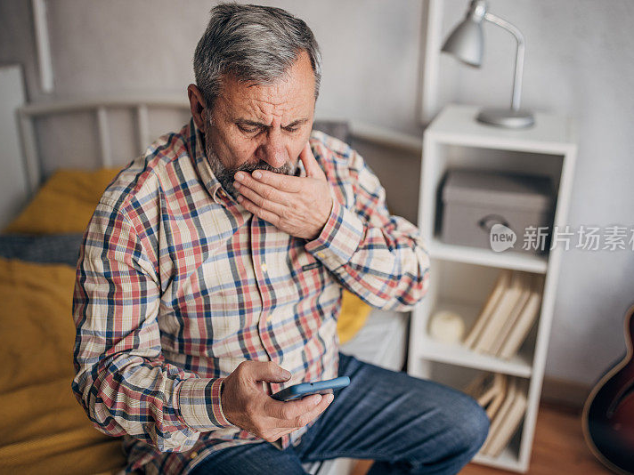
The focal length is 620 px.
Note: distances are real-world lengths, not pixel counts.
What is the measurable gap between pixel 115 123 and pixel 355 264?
142 centimetres

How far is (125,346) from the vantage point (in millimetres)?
912

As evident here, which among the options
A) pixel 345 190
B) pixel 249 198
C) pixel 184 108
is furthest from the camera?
pixel 184 108

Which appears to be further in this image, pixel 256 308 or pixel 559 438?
pixel 559 438

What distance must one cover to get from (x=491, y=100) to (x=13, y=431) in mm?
1367

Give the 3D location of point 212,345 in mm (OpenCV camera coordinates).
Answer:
(-170, 176, 1009)

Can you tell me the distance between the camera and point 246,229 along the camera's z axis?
1020 mm

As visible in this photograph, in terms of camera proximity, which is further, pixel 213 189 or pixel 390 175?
pixel 390 175

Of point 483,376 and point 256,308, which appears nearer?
point 256,308

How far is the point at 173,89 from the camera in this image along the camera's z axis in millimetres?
2021

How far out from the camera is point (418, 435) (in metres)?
1.17

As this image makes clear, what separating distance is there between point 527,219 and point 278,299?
70 centimetres

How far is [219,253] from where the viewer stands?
100 centimetres

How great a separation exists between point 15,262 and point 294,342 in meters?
1.10

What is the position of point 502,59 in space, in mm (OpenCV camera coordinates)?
(488, -469, 1614)

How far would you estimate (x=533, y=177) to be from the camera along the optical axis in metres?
1.60

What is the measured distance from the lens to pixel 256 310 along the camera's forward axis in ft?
3.35

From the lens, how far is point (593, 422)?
1.57 meters

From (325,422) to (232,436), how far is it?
21 centimetres

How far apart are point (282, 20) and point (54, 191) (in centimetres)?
156

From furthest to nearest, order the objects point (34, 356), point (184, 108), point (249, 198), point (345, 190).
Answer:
point (184, 108) > point (34, 356) > point (345, 190) > point (249, 198)

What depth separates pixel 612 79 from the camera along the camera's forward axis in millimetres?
1513

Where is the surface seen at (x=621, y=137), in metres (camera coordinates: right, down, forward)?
(0.77, -0.25, 1.54)
